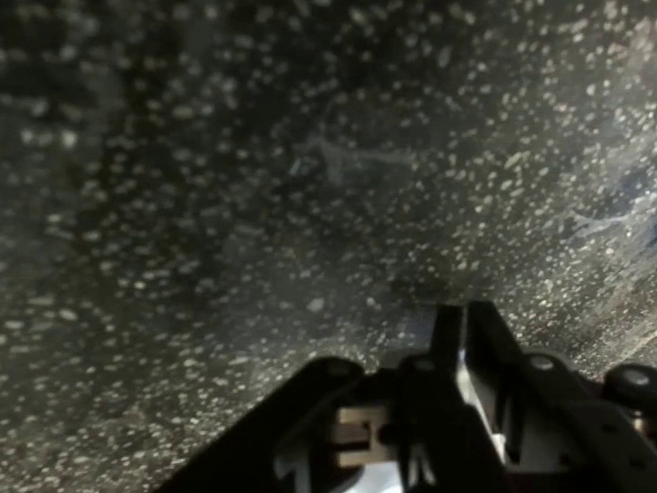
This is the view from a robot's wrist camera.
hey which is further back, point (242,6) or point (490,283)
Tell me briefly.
I think point (490,283).
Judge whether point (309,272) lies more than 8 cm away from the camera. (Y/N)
Y
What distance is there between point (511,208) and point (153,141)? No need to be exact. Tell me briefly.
The distance is about 9 cm.
